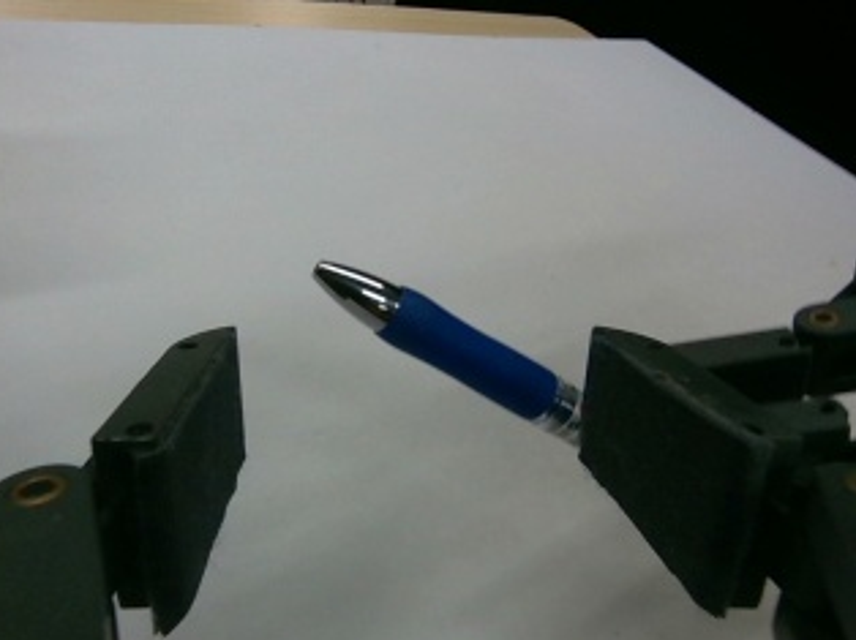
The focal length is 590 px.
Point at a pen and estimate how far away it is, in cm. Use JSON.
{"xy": [402, 317], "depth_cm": 11.3}
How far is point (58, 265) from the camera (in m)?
0.20
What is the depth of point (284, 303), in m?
0.22
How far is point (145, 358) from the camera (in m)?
0.18
